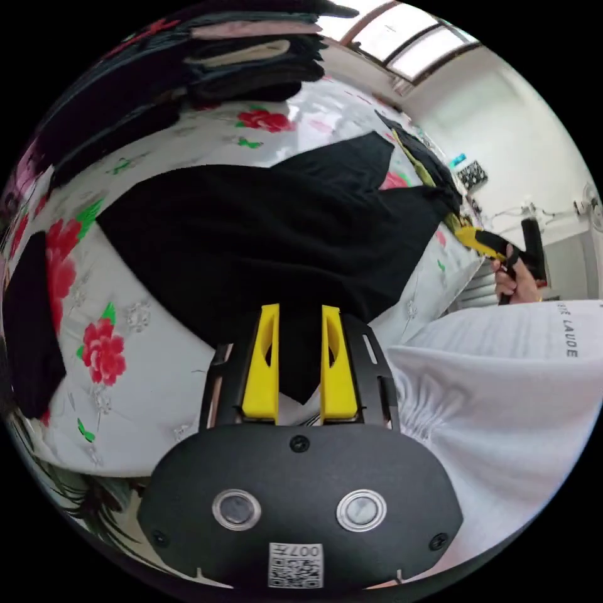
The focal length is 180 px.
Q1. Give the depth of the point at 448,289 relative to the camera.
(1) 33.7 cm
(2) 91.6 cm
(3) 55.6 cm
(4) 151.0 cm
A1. (1)

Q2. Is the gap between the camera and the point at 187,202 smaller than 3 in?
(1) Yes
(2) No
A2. (2)

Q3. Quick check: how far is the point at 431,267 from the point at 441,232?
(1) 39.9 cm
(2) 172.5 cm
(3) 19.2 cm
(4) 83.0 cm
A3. (3)

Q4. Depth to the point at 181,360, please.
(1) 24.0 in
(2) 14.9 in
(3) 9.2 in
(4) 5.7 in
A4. (4)

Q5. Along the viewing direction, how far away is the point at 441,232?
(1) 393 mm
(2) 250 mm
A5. (1)

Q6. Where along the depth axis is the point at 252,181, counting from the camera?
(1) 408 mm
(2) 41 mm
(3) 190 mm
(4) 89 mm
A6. (3)

